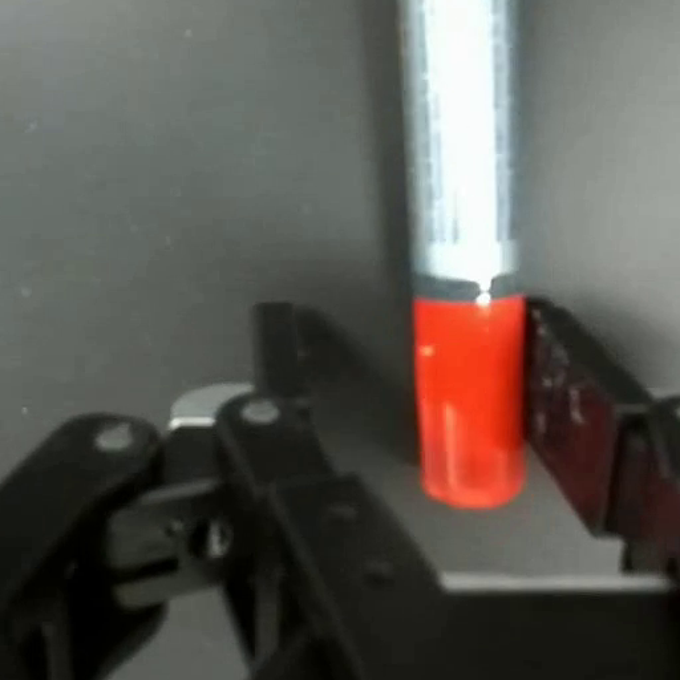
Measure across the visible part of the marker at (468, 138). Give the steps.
Actual span ~ 1.6 cm
Opposite edges: (407, 140), (512, 138)
Span in the image = sqrt((512 - 407)**2 + (140 - 138)**2) = 105 px
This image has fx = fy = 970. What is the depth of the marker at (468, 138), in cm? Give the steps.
Distance from the camera = focal length * actual span / span in the image = 970 * 1.6 / 105 = 14.8 cm
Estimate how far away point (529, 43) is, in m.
0.163
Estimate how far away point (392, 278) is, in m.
0.173
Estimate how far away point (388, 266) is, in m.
0.172
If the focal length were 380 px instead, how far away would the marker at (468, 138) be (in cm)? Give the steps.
Distance from the camera = focal length * actual span / span in the image = 380 * 1.6 / 105 = 5.8 cm
